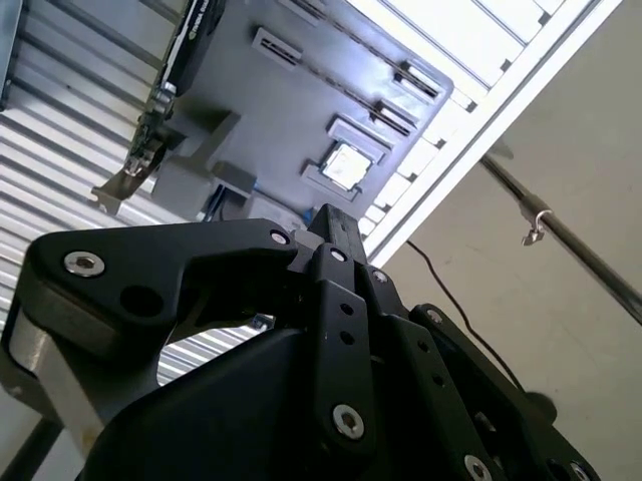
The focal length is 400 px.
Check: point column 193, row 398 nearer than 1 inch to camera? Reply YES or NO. NO
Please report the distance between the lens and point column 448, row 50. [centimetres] 31.8 centimetres
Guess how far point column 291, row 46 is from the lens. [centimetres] 30.8 centimetres
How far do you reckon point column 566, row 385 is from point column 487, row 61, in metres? 1.908 metres
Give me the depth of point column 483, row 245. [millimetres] 1349 millimetres
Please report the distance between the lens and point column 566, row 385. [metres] 1.760 metres
